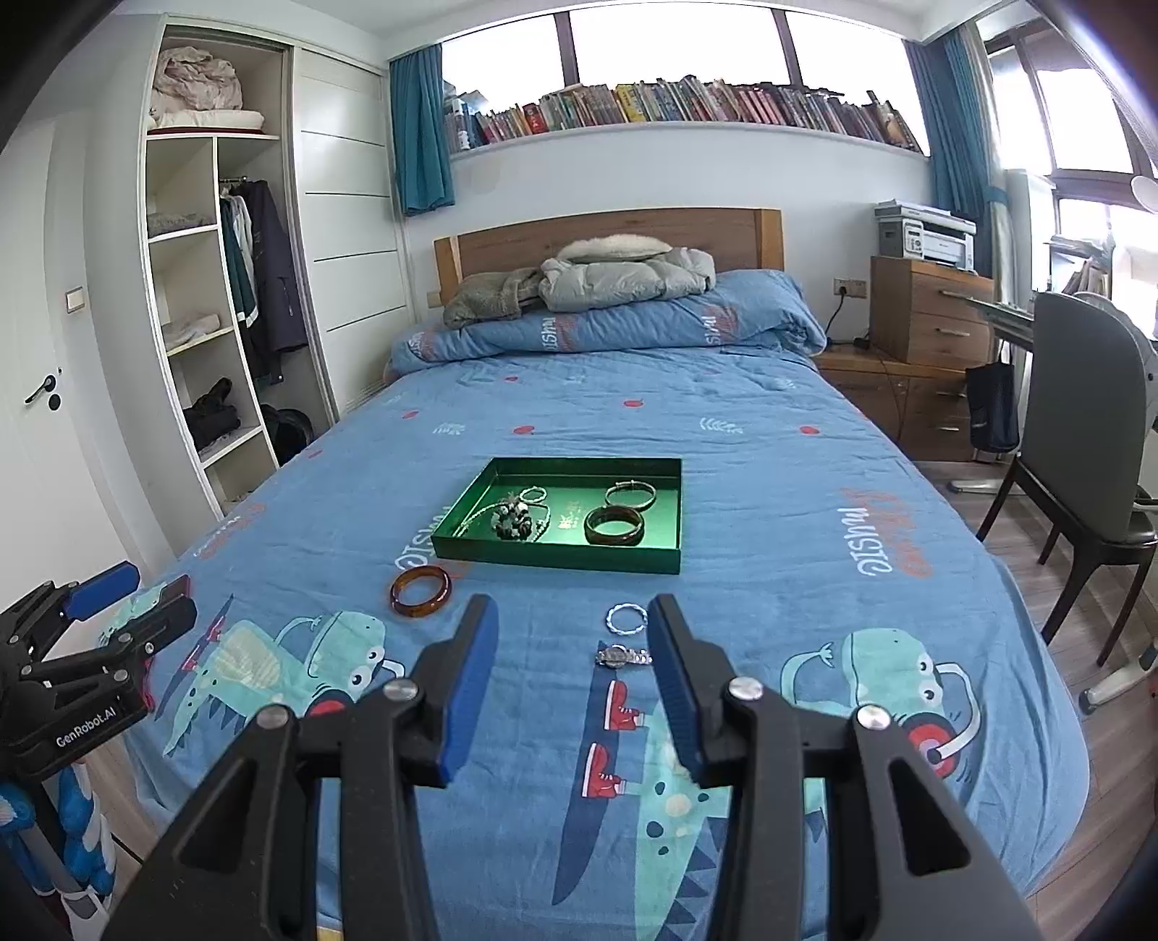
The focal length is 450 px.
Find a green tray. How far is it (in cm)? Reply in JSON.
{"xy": [577, 485], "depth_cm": 66.9}
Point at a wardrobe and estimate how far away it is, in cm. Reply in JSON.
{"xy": [319, 148], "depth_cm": 119.3}
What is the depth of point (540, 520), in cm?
58.5
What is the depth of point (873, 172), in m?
1.27
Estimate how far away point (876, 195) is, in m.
1.33
